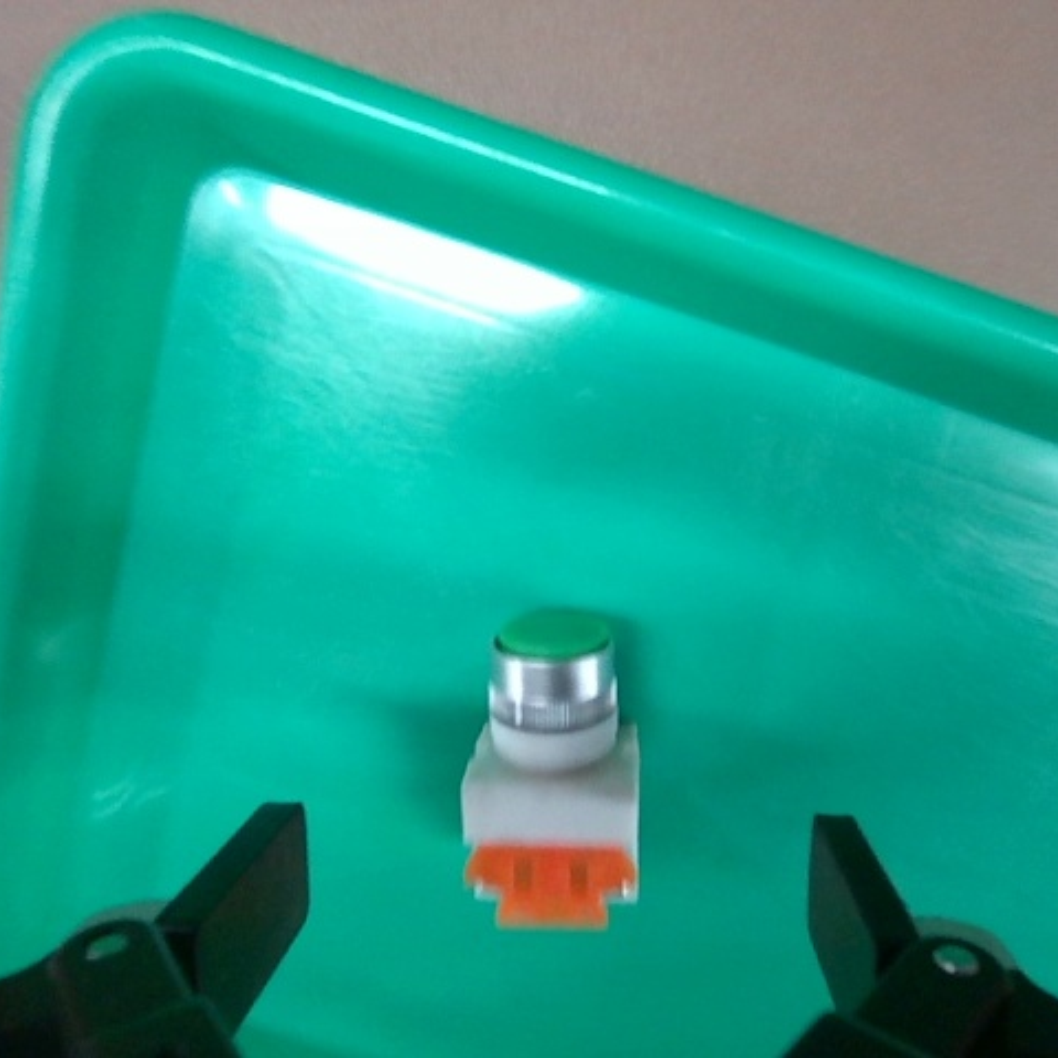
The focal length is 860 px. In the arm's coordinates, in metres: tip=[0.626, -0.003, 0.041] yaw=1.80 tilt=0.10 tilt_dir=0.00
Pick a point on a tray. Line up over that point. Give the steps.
Tray: pixel (369, 373)
Spot straight below the gripper: (564, 828)
Gap right in the image ≈ -0.042 m
Gap up in the image ≈ 0.094 m
Image right, in the arm's axes = (cos(yaw), sin(yaw)) = (cos(1.80), sin(1.80)) = (-0.227, 0.974)
Image up, in the arm's axes = (-sin(yaw), cos(yaw)) = (-0.974, -0.227)
Move = gap right × image right + gap up × image up = -0.042 × (-0.227, 0.974) + 0.094 × (-0.974, -0.227) = (-0.082, -0.062) m
Target = tip + move = (0.626, -0.003) + (-0.082, -0.062) = (0.544, -0.065) m
Distance to move = √((-0.082)² + (-0.062)²) = 0.103 m
Lined up to begin with (within 0.02 m)? 0.103 ≥ 0.02, so no
